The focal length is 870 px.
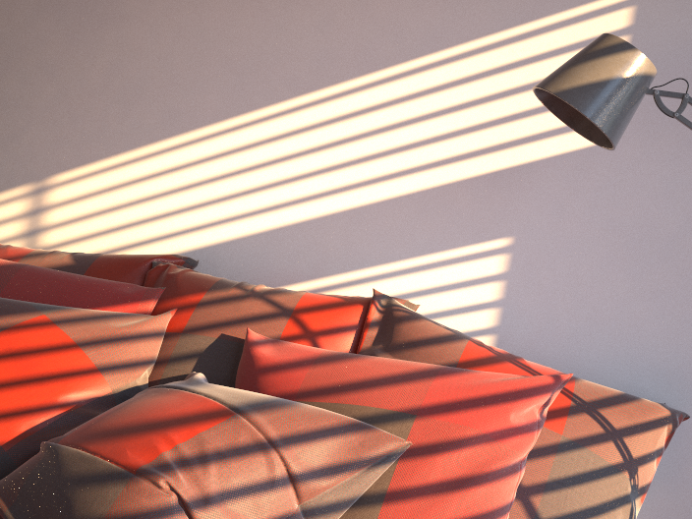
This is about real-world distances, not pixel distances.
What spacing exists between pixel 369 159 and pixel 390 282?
0.35m

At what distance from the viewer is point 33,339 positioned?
6.41 ft

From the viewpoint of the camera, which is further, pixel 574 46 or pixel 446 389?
pixel 574 46

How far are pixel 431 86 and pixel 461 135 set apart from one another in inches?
6.4

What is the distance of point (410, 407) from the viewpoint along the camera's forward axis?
171 centimetres

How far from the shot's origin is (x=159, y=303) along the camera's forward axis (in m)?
2.29

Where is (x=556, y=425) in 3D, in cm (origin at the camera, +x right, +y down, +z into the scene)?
(45, 35, 188)

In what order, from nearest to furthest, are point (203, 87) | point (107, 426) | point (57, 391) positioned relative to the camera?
point (107, 426)
point (57, 391)
point (203, 87)

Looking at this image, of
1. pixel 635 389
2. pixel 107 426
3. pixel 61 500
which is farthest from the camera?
pixel 635 389

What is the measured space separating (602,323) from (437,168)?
58cm

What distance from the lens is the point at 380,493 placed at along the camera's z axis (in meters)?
1.58

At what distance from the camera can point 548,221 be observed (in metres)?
2.24

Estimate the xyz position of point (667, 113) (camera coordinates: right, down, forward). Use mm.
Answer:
(600, -272, 1679)

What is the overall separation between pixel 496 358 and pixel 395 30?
0.96 meters

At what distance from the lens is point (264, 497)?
4.85 feet

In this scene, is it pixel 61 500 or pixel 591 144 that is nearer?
pixel 61 500

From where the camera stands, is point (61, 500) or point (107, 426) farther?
point (107, 426)

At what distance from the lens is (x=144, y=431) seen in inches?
60.0

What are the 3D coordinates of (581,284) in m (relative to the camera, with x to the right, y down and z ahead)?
(0.58, 0.06, 2.21)

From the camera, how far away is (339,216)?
2.45m

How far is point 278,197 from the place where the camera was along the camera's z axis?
8.30 feet

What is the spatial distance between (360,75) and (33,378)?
121cm

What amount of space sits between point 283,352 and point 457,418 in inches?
18.3
